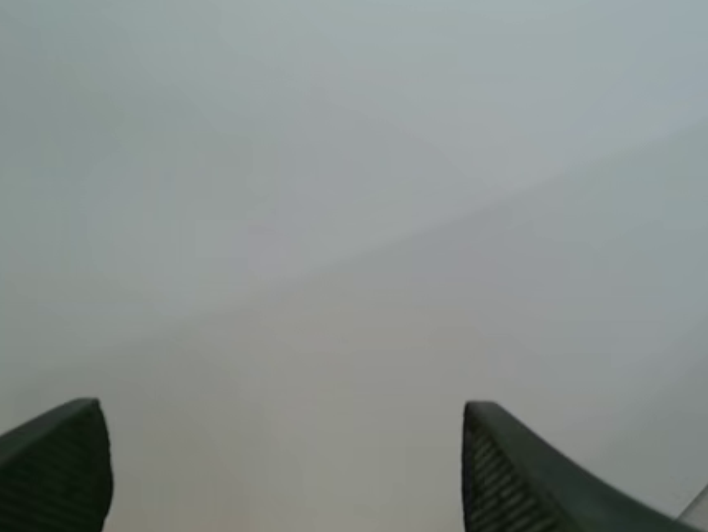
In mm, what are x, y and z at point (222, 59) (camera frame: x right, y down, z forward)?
(-61, -96, 293)

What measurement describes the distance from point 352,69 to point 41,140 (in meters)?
0.154

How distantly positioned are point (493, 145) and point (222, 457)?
11.37 inches

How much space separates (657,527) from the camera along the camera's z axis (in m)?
0.069

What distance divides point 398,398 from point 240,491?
0.147m

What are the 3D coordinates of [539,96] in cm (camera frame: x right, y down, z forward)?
(9.4, -8.7, 32.1)

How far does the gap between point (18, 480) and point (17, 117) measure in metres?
0.259

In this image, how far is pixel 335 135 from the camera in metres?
0.321

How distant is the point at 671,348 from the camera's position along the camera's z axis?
440 mm

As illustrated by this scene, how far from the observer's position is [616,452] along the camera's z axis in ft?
1.653

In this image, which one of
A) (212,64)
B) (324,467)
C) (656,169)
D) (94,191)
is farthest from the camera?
(324,467)

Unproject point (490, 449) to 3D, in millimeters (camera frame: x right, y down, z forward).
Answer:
(21, 28, 98)

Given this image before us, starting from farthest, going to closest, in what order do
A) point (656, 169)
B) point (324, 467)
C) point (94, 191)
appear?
point (324, 467) → point (656, 169) → point (94, 191)

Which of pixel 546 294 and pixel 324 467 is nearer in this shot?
pixel 546 294

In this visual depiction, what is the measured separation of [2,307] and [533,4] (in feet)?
1.072

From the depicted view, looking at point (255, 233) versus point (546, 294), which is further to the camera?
point (546, 294)

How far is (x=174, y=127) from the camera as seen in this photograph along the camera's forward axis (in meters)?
0.309

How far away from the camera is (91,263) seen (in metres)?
0.350

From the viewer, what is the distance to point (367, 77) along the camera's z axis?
12.03 inches

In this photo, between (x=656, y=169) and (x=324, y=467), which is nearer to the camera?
(x=656, y=169)

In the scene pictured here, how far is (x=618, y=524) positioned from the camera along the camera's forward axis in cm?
6.9

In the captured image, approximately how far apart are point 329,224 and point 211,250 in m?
0.067

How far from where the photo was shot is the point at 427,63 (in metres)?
0.305
